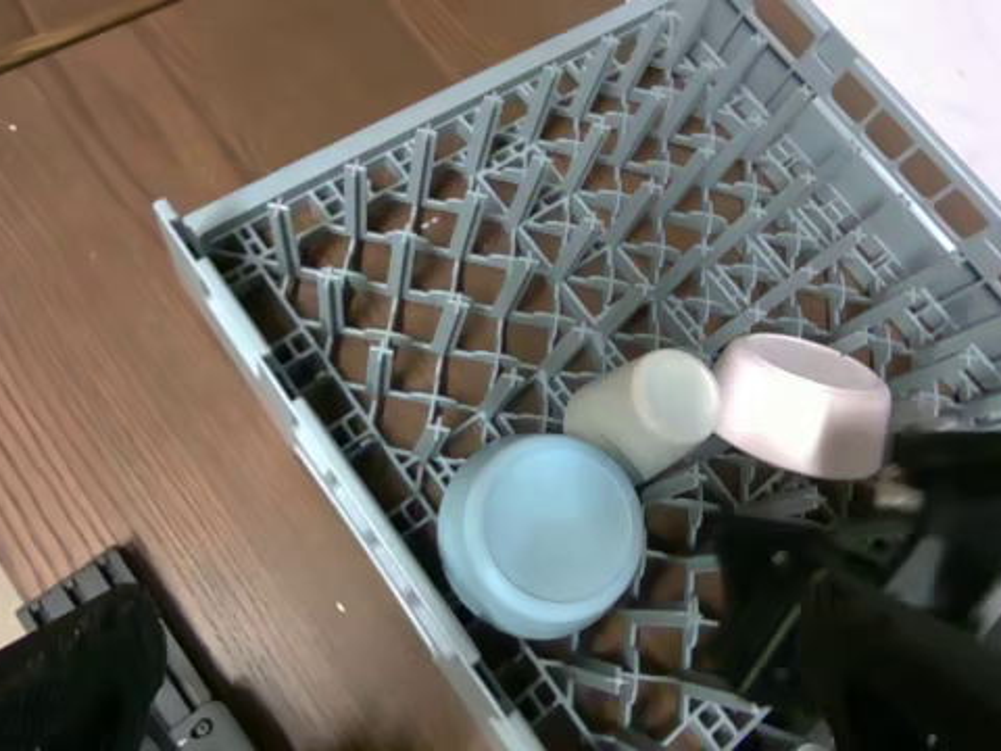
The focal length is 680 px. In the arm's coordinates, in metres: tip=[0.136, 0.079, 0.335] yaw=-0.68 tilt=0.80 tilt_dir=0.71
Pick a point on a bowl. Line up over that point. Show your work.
Bowl: at (808, 403)
Where the gripper would land: (367, 607)
Offset right in the picture ≈ 0.239 m
Offset up in the picture ≈ 0.111 m
Picture right, in the arm's axes = (cos(yaw), sin(yaw)) = (cos(-0.68), sin(-0.68)) = (0.778, -0.629)
Picture up, in the arm's axes = (-sin(yaw), cos(yaw)) = (0.629, 0.778)
Move = offset right * picture right + offset up * picture up = 0.239 * (0.778, -0.629) + 0.111 * (0.629, 0.778) = (0.256, -0.064) m
Goal = tip + move = (0.136, 0.079) + (0.256, -0.064) = (0.392, 0.015) m
Distance to move = sqrt(0.256^2 + (-0.064)^2) = 0.264 m
Lined up before the move (within 0.02 m)? 0.264 >= 0.02, so no
